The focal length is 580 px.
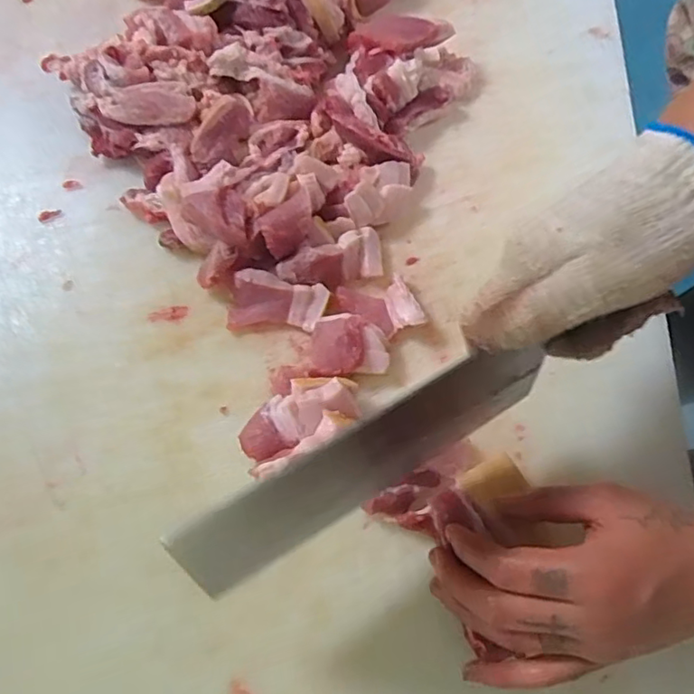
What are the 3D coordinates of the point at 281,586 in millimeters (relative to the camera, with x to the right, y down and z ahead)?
(-43, 155, 375)

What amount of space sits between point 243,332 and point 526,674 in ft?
0.948

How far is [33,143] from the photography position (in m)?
0.507

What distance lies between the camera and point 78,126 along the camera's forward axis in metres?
0.515

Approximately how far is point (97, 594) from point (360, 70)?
0.447m

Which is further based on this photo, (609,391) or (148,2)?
(148,2)

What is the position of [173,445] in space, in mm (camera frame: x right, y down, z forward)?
(-122, 69, 404)

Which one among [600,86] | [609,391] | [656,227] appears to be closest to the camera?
[656,227]

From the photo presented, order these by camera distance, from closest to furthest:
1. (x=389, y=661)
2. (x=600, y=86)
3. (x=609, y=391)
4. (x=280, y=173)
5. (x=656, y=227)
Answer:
(x=656, y=227), (x=389, y=661), (x=609, y=391), (x=280, y=173), (x=600, y=86)

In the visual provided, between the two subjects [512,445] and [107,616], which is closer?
[107,616]

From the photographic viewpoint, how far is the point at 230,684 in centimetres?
35.3

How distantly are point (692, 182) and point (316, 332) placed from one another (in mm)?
252

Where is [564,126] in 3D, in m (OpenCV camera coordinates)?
(0.198, -0.201, 0.525)

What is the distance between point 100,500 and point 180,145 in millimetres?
279

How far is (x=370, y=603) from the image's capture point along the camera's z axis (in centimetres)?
37.3

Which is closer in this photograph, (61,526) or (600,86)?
(61,526)

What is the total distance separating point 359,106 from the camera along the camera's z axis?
0.468 metres

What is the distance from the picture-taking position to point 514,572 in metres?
0.306

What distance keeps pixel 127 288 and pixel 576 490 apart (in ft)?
1.153

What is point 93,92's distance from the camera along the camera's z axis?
0.487 meters

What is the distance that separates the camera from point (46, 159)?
500mm

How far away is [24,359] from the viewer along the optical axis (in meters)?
0.433

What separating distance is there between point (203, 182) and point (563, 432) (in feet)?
1.053
